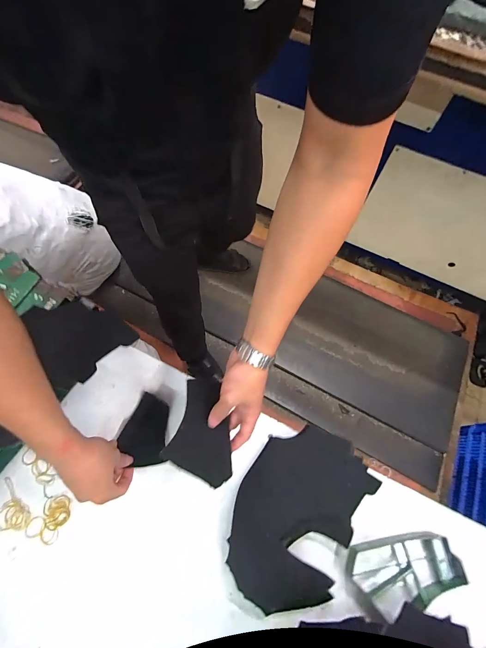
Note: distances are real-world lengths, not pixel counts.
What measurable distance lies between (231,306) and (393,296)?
800 millimetres

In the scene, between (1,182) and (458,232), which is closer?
(1,182)

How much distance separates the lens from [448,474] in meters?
1.080

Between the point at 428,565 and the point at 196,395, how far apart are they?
1.473 feet

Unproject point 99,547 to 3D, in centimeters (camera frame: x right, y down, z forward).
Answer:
(-22.8, 35.4, 46.4)

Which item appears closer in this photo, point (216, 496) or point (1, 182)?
point (216, 496)

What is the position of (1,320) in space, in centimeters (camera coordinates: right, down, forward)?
(-25.7, -0.4, 31.1)

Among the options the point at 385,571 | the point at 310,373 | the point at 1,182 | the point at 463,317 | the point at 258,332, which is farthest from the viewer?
the point at 463,317

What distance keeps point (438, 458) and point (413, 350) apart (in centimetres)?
43.2

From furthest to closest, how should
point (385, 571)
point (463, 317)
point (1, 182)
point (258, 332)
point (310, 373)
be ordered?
point (463, 317) → point (310, 373) → point (1, 182) → point (385, 571) → point (258, 332)

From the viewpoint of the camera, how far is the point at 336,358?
124.2 cm

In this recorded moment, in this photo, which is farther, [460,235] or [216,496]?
[460,235]

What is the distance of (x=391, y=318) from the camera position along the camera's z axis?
1.370m

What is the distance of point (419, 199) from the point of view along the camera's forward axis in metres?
1.248

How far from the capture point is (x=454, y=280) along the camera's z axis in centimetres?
133.7

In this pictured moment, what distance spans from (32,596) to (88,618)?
8.8cm

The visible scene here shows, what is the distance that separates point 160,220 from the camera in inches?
19.22

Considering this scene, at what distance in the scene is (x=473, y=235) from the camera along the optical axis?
1193 millimetres

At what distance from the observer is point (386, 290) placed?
4.832ft

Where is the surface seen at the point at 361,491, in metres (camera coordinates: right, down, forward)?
(0.195, 0.275, 0.480)

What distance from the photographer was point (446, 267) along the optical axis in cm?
133.6

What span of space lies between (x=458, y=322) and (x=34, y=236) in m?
1.721

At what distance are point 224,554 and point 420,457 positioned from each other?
93.8cm
